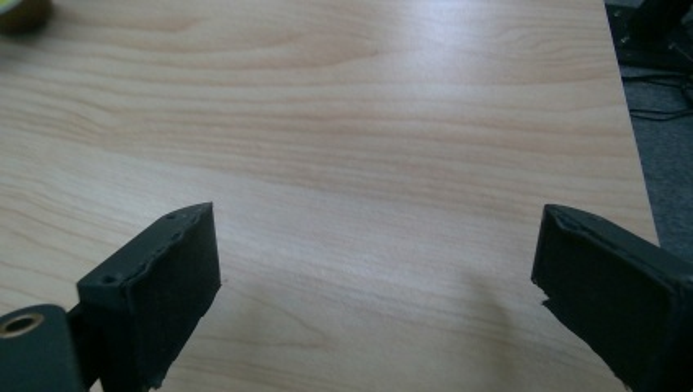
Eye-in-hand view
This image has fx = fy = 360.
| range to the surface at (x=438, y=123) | 147 millimetres. |
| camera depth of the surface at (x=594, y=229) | 74 millimetres. |
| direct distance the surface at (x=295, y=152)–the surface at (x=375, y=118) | 37 millimetres. |
